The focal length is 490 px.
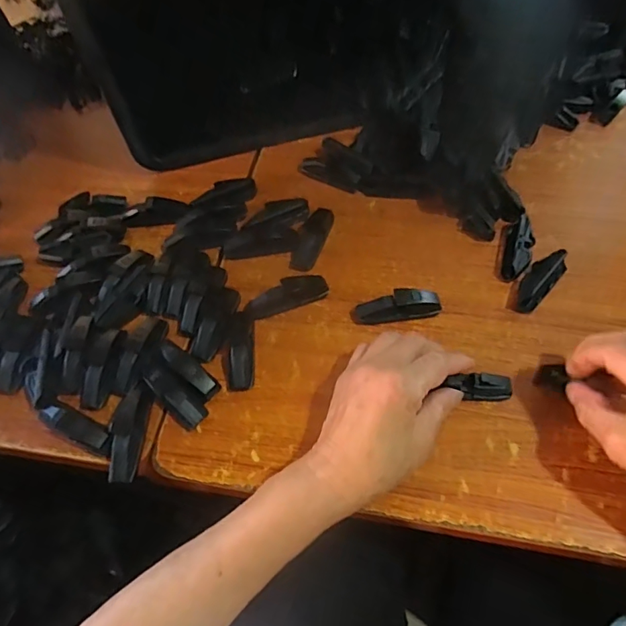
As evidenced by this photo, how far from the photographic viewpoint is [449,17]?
58.2cm

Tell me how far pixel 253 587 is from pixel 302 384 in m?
0.152

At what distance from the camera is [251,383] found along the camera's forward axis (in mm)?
407

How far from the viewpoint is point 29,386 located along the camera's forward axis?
1.347 ft

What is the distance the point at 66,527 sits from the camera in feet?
2.282

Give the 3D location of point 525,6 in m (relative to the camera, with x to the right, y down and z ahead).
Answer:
(0.246, -0.355, 0.563)

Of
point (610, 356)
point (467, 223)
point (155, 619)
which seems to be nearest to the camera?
point (155, 619)

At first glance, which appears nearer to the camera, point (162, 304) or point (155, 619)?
point (155, 619)

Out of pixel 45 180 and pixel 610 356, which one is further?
pixel 45 180

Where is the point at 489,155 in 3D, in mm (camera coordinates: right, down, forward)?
(183, -164, 506)

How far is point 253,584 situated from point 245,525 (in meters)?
0.039

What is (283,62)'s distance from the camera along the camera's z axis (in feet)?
2.082

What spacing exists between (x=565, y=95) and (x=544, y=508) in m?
0.460

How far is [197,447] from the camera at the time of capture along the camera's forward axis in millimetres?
384

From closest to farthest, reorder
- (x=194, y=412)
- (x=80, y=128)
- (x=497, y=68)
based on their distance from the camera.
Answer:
(x=194, y=412) → (x=497, y=68) → (x=80, y=128)

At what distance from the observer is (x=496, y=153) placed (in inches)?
20.13

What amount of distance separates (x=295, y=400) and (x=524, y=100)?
0.422 metres

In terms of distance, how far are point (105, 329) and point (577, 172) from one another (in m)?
0.504

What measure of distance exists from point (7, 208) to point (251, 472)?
1.394ft

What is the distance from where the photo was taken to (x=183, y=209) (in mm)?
513

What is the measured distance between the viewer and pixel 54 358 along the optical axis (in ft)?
1.376

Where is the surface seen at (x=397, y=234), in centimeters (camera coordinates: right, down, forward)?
(8.5, -7.9, 49.1)

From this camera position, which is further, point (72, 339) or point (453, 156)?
point (453, 156)
